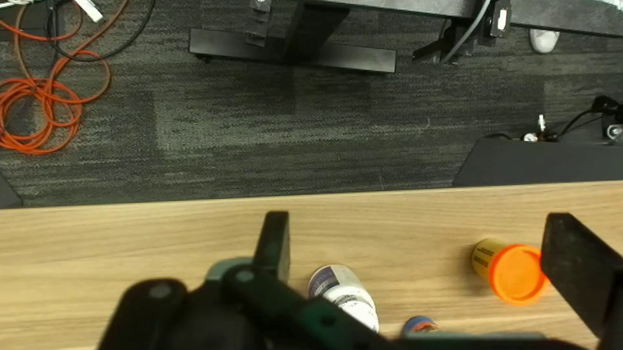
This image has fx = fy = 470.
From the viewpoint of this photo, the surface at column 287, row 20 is 4.7 feet away.
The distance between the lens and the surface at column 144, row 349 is 0.3 feet.
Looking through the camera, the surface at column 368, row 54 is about 4.7 feet away.
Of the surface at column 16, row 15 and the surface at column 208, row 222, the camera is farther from the surface at column 16, row 15.
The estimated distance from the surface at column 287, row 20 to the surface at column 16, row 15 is 2.5 feet.
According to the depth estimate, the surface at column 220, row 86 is 4.8 feet from the camera.
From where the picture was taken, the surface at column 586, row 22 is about 1.9 feet away.
